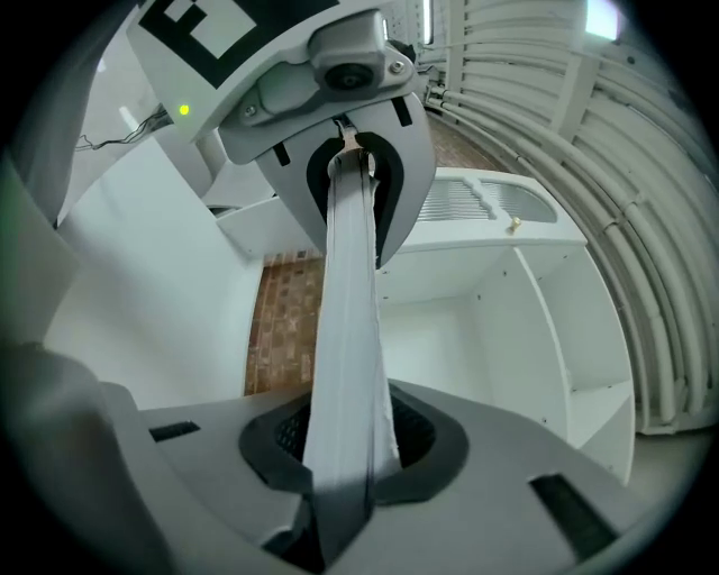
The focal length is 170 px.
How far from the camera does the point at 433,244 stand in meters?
0.28

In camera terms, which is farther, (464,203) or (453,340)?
(453,340)

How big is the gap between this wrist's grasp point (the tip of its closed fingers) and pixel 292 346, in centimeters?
54.0

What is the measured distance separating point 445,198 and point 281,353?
27.26 inches

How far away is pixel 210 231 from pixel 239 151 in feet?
1.97

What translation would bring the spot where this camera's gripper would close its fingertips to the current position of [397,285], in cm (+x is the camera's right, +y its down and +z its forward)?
(10.2, -6.3, 29.9)

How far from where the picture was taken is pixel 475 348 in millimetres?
411

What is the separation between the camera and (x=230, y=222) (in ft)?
1.71

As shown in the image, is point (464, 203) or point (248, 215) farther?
point (248, 215)

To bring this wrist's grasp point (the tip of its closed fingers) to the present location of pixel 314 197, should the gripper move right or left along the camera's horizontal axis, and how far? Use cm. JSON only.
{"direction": "left", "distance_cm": 2.3}

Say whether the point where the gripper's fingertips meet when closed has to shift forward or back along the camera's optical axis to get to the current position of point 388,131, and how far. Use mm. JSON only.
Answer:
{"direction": "back", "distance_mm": 25}

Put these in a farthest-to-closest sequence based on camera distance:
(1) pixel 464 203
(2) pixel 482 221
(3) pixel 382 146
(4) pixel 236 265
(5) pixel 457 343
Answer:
(4) pixel 236 265, (5) pixel 457 343, (1) pixel 464 203, (2) pixel 482 221, (3) pixel 382 146

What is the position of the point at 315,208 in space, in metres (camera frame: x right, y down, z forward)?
(-0.030, -0.057, 0.111)

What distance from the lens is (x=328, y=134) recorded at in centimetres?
8.2

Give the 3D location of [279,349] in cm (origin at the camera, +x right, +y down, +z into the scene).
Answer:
(-28.5, 21.8, 57.5)

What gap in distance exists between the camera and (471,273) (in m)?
0.37

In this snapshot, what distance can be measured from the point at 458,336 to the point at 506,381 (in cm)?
17.2

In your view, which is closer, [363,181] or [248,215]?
[363,181]

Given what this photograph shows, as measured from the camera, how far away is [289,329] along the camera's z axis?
1.986ft

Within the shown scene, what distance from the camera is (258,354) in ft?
1.89

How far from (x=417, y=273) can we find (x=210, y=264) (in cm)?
63.5

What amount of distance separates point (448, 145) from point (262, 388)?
2.08 metres

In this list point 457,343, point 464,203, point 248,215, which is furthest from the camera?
point 248,215

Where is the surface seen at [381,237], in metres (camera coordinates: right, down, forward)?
(0.017, -0.039, 0.122)

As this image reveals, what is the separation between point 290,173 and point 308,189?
0.02 meters

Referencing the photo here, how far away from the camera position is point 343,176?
11.2cm

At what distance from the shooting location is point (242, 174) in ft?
2.51
